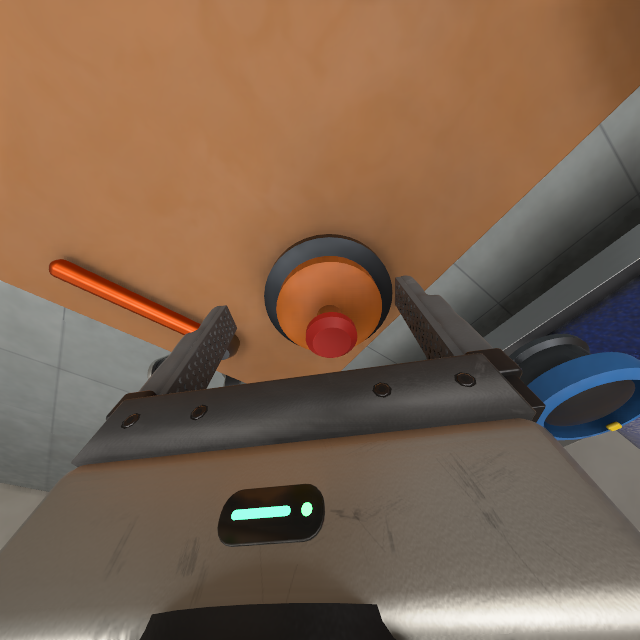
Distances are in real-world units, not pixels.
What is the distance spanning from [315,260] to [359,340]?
0.256 ft

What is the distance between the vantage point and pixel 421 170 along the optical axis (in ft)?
0.510

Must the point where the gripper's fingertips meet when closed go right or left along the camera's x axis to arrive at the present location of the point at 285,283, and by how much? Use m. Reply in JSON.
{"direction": "left", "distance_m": 0.020}

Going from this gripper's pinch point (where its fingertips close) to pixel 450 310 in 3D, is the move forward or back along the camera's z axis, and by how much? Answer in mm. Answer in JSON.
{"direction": "back", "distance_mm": 49}

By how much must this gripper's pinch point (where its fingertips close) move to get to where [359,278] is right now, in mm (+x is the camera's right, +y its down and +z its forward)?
(35, -20, 13)

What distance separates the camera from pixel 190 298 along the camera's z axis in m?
0.207

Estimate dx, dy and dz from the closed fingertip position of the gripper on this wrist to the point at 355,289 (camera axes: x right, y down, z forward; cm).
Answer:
(3.3, -1.2, 1.7)

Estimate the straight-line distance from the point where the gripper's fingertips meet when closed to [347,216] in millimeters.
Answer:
75

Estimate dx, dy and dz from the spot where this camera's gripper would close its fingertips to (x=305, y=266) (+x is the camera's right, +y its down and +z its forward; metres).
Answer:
(-0.005, -0.028, 0.012)

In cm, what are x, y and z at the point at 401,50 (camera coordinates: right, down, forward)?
(4.5, -14.9, 12.5)

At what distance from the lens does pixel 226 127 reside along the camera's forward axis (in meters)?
0.142

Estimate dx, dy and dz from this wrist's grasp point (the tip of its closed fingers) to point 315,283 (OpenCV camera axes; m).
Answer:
(0.003, -0.016, 0.014)

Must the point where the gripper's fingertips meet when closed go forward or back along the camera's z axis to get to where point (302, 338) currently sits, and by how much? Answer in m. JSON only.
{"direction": "forward", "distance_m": 0.041}

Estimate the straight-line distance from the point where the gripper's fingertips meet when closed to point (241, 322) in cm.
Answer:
10.1

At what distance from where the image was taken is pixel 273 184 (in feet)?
0.521

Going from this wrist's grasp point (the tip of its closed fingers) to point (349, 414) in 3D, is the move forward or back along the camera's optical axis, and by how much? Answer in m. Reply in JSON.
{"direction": "back", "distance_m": 0.098}

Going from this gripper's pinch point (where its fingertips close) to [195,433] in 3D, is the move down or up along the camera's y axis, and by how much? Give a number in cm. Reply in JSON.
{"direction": "down", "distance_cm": 3.9}

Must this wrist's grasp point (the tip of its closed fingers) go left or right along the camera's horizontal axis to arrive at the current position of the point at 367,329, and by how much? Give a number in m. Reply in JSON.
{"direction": "right", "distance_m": 0.046}

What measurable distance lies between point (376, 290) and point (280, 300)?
75 mm

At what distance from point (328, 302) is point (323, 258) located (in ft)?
0.109
